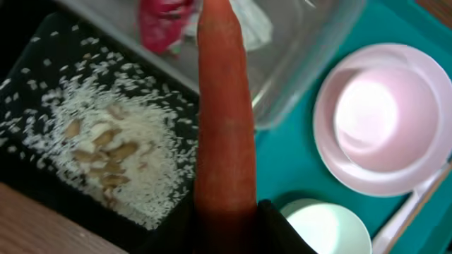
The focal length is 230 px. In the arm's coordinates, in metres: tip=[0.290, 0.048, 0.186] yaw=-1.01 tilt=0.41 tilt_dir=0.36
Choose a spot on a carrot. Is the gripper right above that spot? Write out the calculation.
Carrot: at (224, 106)
Spot straight below the gripper: (224, 208)
Offset right in the picture ≈ -0.001 m
Offset up in the picture ≈ 0.042 m
Picture right, in the arm's axes = (cos(yaw), sin(yaw)) = (cos(-1.01), sin(-1.01)) = (0.532, -0.847)
Picture up, in the arm's axes = (-sin(yaw), cos(yaw)) = (0.847, 0.532)
Move = offset right * picture right + offset up * picture up = -0.001 * (0.532, -0.847) + 0.042 * (0.847, 0.532) = (0.035, 0.023) m
Goal = tip + move = (0.290, 0.048) + (0.035, 0.023) = (0.325, 0.071) m
Distance to move = sqrt(0.035^2 + 0.023^2) = 0.042 m
Lined up (within 0.02 m)? 0.042 >= 0.02, so no
